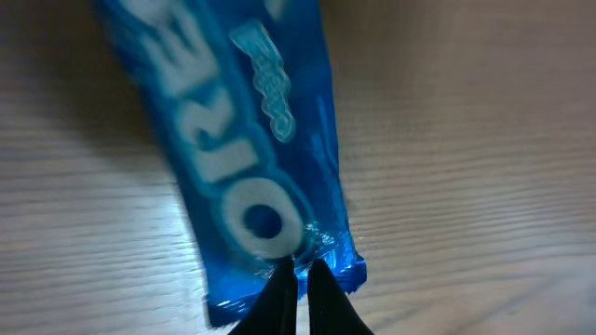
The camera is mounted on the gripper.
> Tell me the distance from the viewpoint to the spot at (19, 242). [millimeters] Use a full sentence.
In camera coordinates, the spot at (19, 242) has a depth of 103 millimeters.
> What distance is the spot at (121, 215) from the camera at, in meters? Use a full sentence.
The camera sees the spot at (121, 215) at a depth of 0.109 meters.
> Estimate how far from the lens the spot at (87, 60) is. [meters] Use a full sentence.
The range from the camera to the spot at (87, 60) is 0.087 meters.
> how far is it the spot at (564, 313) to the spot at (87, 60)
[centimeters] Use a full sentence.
In the real scene, the spot at (564, 313) and the spot at (87, 60) are separated by 33.6 centimeters, point to point.
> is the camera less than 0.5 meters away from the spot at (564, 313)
Yes
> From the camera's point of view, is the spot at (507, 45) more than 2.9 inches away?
Yes
